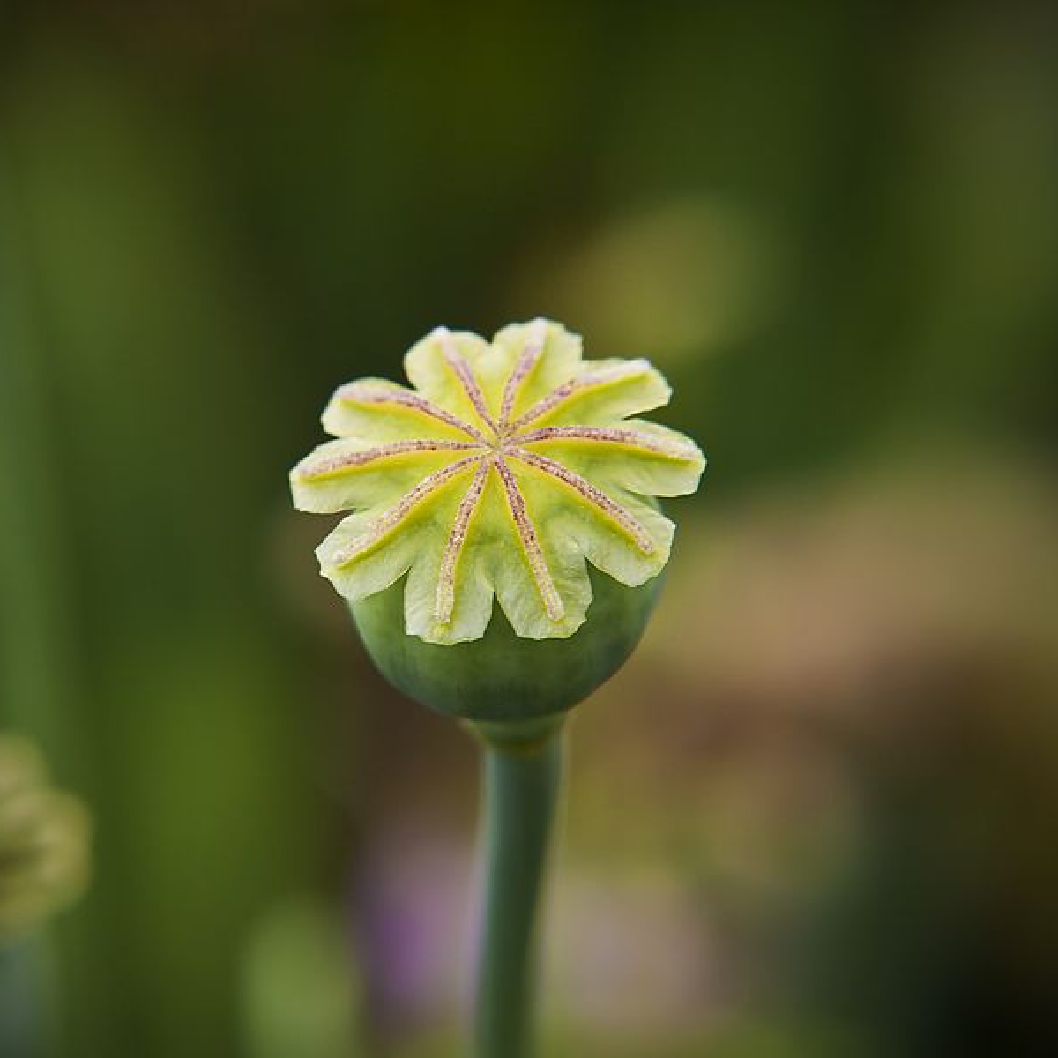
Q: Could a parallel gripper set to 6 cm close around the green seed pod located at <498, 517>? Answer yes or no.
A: yes
